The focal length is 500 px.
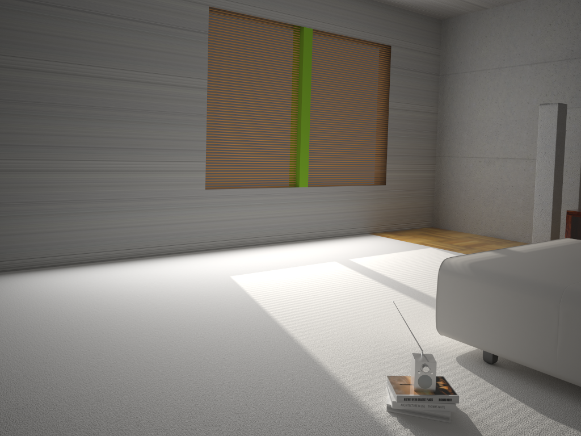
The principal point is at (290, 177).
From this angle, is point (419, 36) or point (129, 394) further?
point (419, 36)

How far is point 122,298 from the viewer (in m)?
3.63

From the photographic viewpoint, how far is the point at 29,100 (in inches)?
170

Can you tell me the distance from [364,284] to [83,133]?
2.87 meters

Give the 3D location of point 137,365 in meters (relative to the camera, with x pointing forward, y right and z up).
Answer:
(2.53, -0.77, -0.95)

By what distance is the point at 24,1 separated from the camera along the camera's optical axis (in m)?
4.26

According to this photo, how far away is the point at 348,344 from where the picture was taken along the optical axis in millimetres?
2885

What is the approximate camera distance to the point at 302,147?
20.1 ft

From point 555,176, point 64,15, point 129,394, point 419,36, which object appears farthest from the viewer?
point 419,36

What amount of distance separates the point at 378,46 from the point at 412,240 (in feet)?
9.06

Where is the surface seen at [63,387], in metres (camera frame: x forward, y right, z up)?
(2.28, -1.03, -0.95)

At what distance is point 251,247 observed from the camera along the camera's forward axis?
18.7ft

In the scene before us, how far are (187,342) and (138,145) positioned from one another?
258 cm

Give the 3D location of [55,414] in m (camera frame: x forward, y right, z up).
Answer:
(2.05, -0.96, -0.97)

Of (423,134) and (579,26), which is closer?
(579,26)

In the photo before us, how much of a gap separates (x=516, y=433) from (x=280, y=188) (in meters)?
4.18

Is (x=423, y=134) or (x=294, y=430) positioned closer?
(x=294, y=430)

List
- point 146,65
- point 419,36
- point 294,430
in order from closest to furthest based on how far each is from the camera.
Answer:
point 294,430 → point 146,65 → point 419,36

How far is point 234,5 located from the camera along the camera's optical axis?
5.45 meters

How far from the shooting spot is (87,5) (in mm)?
4556

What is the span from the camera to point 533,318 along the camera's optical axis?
239 centimetres

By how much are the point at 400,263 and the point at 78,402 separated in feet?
11.7

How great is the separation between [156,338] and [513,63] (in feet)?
19.1
